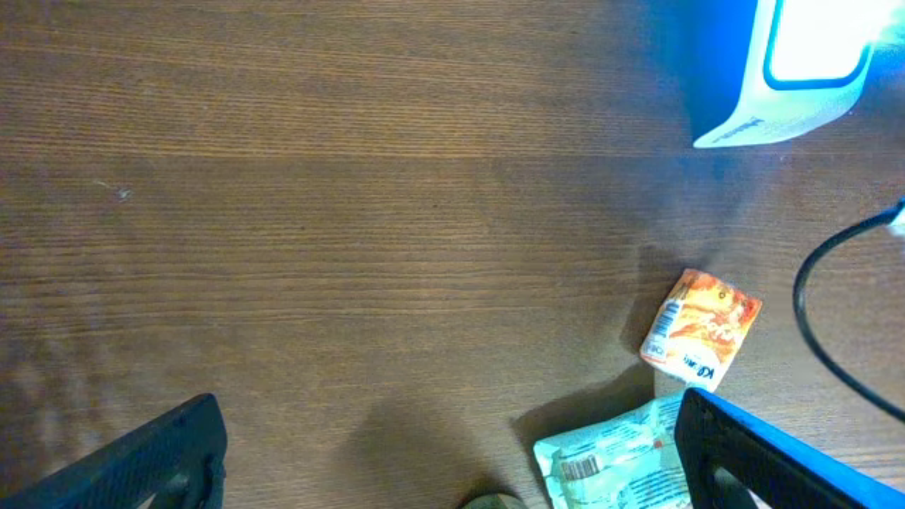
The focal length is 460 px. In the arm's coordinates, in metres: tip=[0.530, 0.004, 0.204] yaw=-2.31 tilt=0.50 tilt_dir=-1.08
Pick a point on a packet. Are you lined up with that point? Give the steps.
Packet: pixel (709, 313)
Spot straight below the gripper: (395, 309)
Gap right in the image ~ 0.217 m
Gap up in the image ~ -0.002 m
Image right, in the arm's axes = (cos(yaw), sin(yaw)) = (cos(-2.31), sin(-2.31)) = (-0.674, -0.739)
Image up, in the arm's axes = (-sin(yaw), cos(yaw)) = (0.739, -0.674)
Move = gap right * image right + gap up * image up = 0.217 * (-0.674, -0.739) + (-0.002) * (0.739, -0.674) = (-0.148, -0.159) m
Goal = tip + move = (0.530, 0.004) + (-0.148, -0.159) = (0.382, -0.155) m
Length of the move = sqrt((-0.148)**2 + (-0.159)**2) = 0.217 m
Lined up (within 0.02 m)? 0.217 >= 0.02, so no
